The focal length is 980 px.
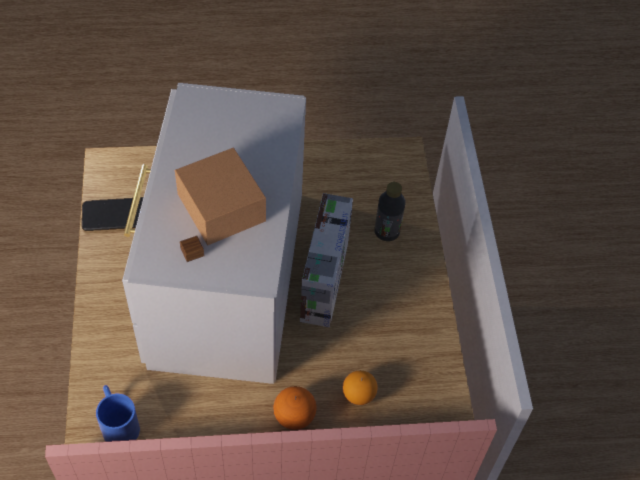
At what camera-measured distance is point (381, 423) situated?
1.796m

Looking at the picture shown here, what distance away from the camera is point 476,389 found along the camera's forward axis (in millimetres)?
2026

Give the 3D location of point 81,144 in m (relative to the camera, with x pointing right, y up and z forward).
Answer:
(-0.757, 0.303, 3.115)

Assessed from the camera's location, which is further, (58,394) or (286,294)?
(58,394)

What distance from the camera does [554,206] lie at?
3.052 metres

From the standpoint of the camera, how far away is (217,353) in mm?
1756

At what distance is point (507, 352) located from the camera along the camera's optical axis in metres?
1.774

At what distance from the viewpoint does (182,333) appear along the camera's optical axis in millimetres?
1708

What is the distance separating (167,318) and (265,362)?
0.679 feet

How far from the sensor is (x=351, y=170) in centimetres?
213.1

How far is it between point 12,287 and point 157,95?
0.831 meters

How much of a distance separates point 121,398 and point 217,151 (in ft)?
1.536

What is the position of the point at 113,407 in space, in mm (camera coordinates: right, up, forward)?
(-369, -299, 1751)

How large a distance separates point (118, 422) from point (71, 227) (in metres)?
1.274

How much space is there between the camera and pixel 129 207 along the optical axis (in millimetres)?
2040

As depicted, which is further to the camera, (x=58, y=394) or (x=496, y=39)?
(x=496, y=39)

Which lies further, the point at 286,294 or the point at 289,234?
the point at 286,294
